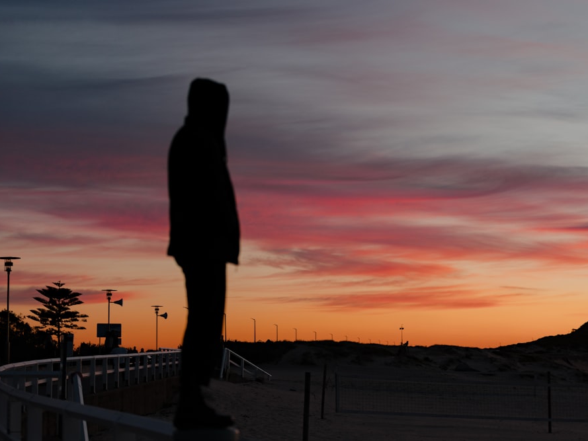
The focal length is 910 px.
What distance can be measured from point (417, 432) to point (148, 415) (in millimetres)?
8580

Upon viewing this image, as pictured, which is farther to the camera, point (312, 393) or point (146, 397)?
point (312, 393)

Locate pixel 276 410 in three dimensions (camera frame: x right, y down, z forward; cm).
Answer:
(-67, 706, 3393)

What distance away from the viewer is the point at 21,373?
44.9 ft

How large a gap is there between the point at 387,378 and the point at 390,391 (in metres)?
12.0

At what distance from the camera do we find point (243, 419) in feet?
94.8

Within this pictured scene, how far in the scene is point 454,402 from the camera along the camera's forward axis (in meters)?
46.6

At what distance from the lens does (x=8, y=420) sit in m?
8.80

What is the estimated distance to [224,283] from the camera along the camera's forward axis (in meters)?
3.80

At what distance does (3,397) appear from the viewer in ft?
30.0

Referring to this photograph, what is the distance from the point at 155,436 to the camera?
403 cm

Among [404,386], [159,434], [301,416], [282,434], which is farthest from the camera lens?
[404,386]

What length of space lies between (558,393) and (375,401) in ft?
72.4

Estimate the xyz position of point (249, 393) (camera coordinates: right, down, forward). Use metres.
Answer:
(-1.97, 7.60, 39.97)

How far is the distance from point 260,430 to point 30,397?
64.2ft

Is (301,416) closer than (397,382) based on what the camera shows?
Yes

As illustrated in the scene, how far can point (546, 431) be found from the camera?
104 feet

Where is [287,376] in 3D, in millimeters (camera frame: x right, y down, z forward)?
(-503, 11844, 69187)

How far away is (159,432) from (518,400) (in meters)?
48.3

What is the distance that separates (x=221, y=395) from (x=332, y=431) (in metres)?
8.94

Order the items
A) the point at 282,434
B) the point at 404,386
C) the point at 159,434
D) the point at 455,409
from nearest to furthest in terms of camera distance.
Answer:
the point at 159,434 < the point at 282,434 < the point at 455,409 < the point at 404,386

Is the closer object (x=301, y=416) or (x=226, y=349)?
(x=301, y=416)

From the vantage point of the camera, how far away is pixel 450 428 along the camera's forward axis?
31145 mm
